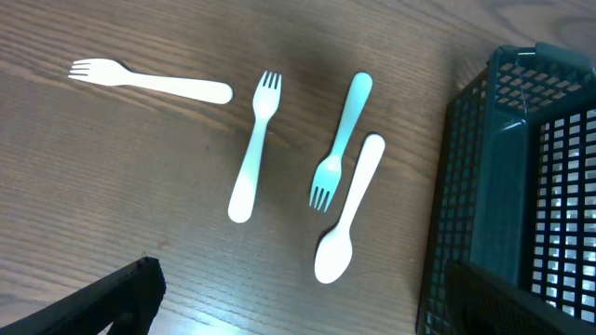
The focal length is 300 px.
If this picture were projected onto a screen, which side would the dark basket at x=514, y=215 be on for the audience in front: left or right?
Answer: right
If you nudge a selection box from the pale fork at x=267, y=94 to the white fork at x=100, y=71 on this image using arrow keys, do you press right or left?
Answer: left
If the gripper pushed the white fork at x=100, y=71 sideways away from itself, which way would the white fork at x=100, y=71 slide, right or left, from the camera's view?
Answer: left
